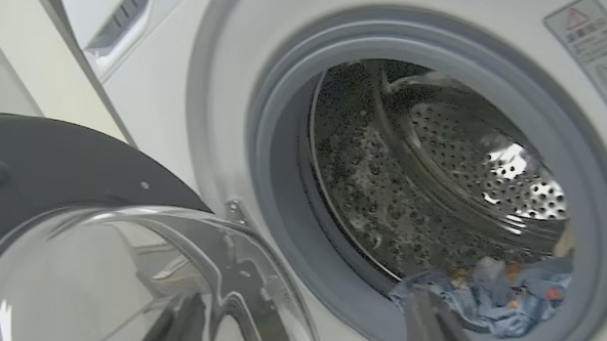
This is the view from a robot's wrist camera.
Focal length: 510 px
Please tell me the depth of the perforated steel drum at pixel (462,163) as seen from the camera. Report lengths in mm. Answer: ~722 millimeters
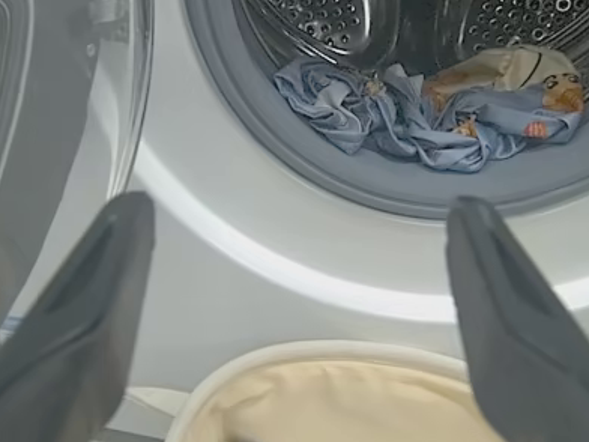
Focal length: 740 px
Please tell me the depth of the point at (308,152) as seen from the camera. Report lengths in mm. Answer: ~515 millimeters
